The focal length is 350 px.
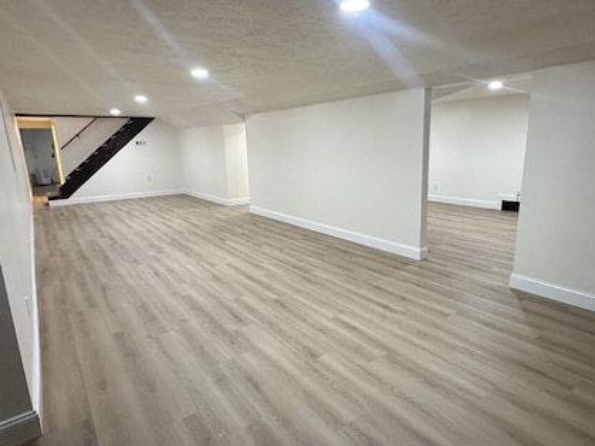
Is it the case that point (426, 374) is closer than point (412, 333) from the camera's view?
Yes

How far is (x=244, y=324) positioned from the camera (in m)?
2.79

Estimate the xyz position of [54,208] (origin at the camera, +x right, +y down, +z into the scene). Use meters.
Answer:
(-5.55, -0.34, 8.47)

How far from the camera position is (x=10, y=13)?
2.26 meters

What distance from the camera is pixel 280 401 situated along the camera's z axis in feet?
6.36

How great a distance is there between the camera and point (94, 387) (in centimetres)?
216

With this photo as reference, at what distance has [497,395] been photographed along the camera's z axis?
1.87 metres

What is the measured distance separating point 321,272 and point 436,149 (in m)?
4.82

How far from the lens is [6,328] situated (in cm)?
163

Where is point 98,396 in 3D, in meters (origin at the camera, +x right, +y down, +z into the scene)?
(-1.12, 1.00, 2.07)

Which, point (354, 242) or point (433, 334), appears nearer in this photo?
point (433, 334)

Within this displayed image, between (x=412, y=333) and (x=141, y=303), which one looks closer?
(x=412, y=333)

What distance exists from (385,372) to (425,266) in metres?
2.02

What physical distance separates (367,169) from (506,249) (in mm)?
2068

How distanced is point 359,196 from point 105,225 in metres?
4.74

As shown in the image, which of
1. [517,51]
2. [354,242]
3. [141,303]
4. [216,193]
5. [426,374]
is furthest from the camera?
[216,193]

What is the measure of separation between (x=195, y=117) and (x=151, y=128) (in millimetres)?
2464

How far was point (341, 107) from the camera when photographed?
15.6 ft

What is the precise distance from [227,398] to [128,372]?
73cm

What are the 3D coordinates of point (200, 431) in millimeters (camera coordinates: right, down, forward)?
(-468, 1036, 1769)

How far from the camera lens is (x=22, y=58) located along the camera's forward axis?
3379mm

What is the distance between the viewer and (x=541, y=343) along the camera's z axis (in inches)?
91.7

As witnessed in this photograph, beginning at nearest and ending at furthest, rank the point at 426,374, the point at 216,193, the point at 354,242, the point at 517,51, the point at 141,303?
the point at 426,374 → the point at 517,51 → the point at 141,303 → the point at 354,242 → the point at 216,193
